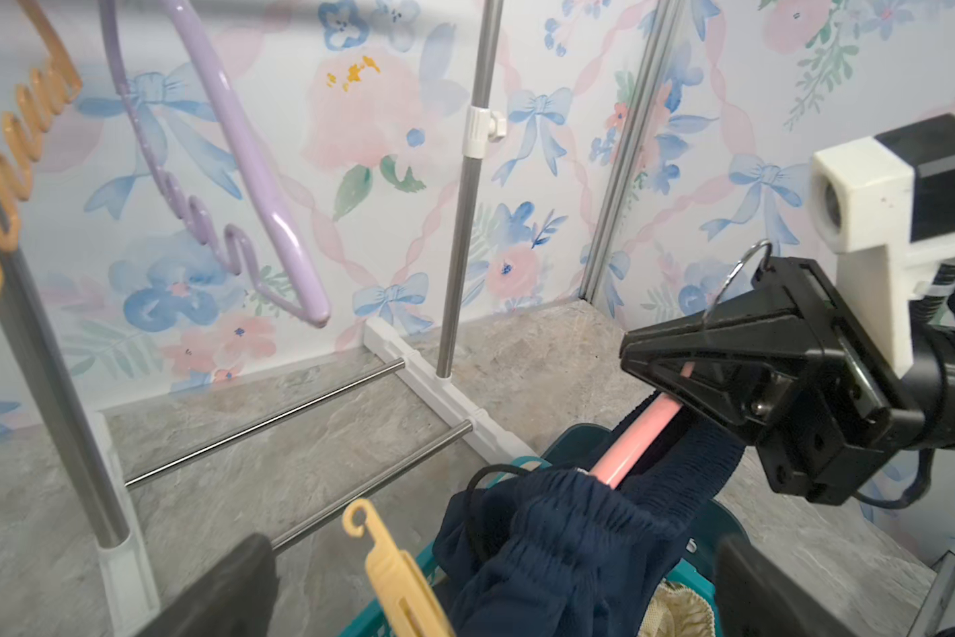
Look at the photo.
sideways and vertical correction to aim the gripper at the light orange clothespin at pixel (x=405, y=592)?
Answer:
Left: 35 millimeters, down: 75 millimeters
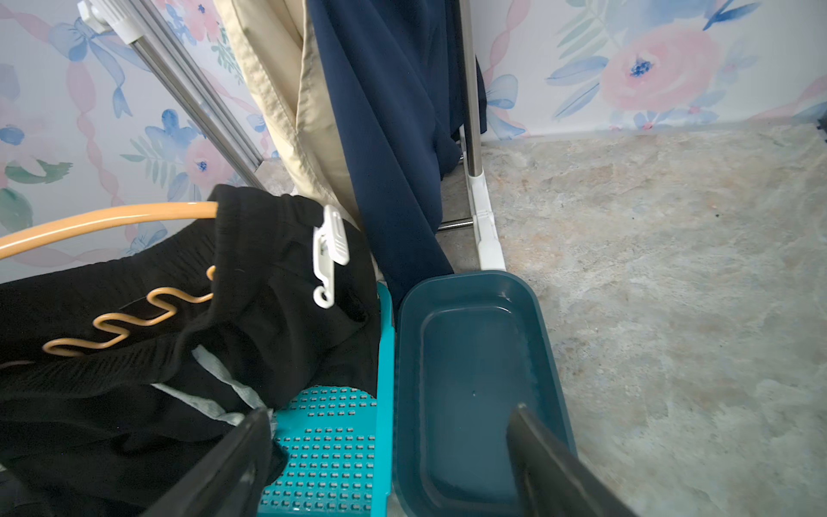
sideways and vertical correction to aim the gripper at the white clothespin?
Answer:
Left: 49 millimeters, up: 2 millimeters
